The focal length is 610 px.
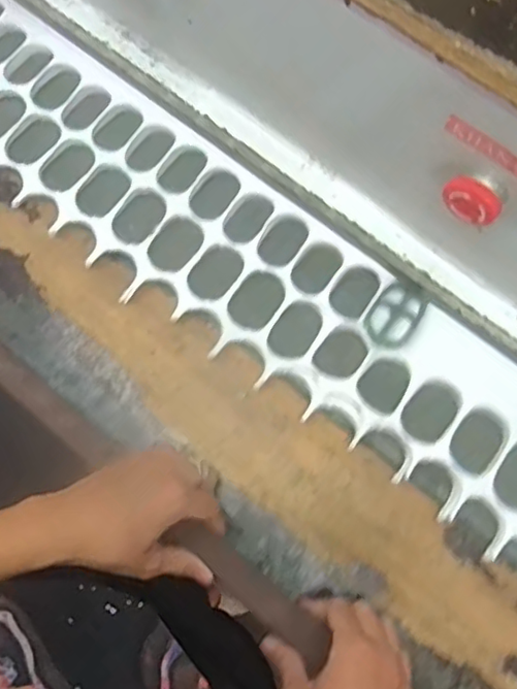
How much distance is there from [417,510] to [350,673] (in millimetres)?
159

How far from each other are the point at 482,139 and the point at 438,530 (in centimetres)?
33.6

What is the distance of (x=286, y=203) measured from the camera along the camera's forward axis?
592 mm

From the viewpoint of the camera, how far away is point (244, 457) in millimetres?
562

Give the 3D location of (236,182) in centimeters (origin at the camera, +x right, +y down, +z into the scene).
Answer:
(-2.2, -16.1, 59.9)

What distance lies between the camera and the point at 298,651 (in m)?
0.497

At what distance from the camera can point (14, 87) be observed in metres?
0.627

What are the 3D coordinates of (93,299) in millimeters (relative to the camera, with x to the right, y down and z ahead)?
(-163, -45, 595)

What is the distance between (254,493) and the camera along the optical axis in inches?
21.80

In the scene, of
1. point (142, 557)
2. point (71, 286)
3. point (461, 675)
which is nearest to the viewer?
point (142, 557)

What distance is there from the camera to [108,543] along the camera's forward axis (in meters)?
0.439

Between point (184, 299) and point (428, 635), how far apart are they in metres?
0.361

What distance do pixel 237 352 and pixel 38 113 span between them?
1.065 ft

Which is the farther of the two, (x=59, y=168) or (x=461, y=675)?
(x=59, y=168)

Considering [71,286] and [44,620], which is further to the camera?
[71,286]

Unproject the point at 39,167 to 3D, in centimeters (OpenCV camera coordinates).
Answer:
(-22.4, -18.1, 61.0)

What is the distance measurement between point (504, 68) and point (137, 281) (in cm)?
37.1

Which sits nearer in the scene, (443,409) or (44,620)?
(44,620)

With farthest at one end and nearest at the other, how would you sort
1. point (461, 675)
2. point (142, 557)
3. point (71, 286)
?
point (71, 286)
point (461, 675)
point (142, 557)

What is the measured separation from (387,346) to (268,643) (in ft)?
0.880

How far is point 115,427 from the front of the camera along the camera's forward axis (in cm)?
56.6

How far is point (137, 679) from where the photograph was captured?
1.217ft

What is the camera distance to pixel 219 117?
0.552 meters
